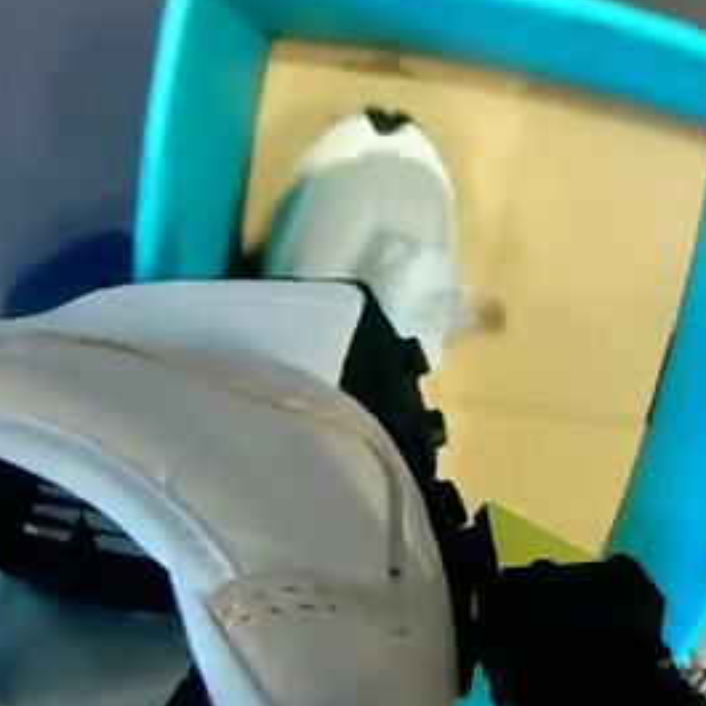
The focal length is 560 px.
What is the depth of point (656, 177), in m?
0.329
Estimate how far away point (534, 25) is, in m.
0.204
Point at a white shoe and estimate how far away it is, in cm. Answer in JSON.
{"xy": [366, 211], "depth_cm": 25.4}
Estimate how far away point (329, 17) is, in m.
0.236
